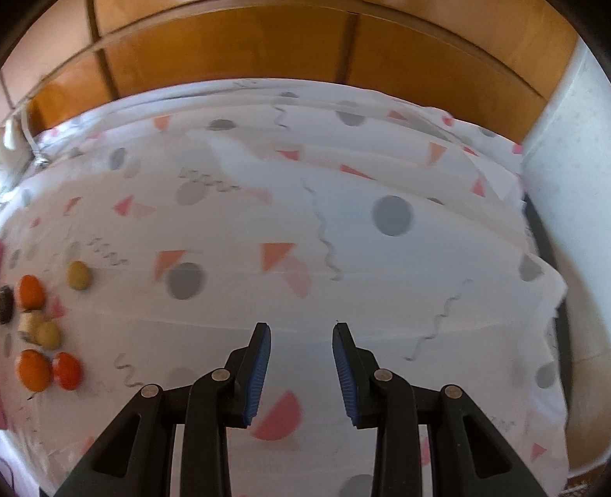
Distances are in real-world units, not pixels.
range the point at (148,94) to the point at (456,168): 17.4 in
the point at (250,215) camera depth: 7.4 in
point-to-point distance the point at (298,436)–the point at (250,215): 6.5 in
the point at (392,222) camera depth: 6.7 in
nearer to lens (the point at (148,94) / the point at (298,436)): The point at (298,436)
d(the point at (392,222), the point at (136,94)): 16.4 in
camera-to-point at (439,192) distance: 8.7 in
